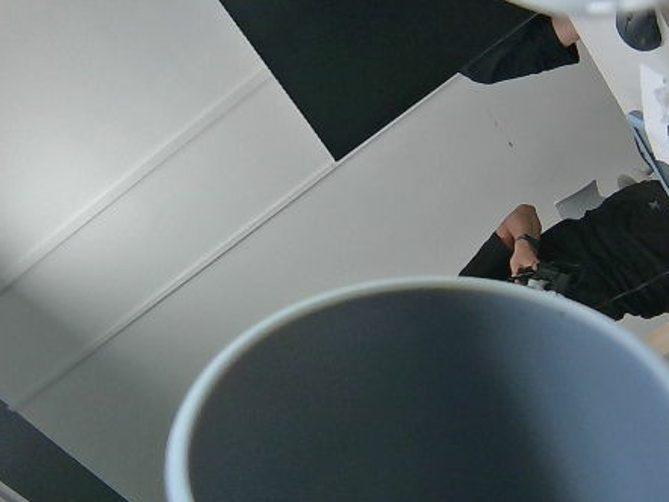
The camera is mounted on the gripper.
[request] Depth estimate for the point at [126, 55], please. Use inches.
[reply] The depth is 99.1 inches.
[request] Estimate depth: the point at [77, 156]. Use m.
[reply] I'd estimate 2.648 metres.
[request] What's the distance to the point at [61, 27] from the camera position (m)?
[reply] Depth: 2.485 metres.
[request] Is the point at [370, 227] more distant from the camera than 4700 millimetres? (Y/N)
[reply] N
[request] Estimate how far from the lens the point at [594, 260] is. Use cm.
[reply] It's 186.5 centimetres away.
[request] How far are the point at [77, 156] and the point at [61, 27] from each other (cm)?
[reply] 45.6 centimetres or so.
